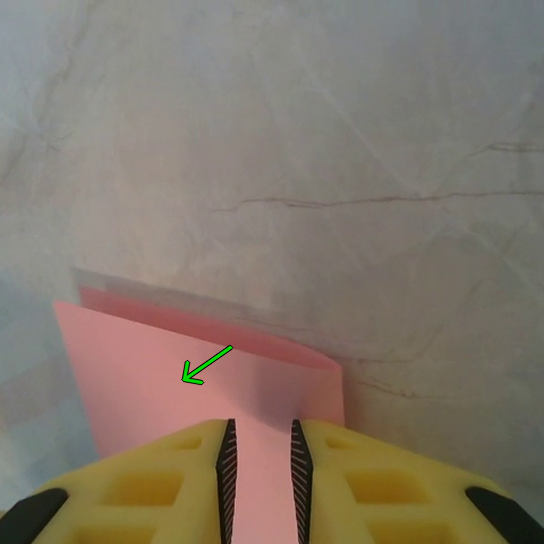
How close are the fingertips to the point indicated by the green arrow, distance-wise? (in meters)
Approximately 0.036 metres.
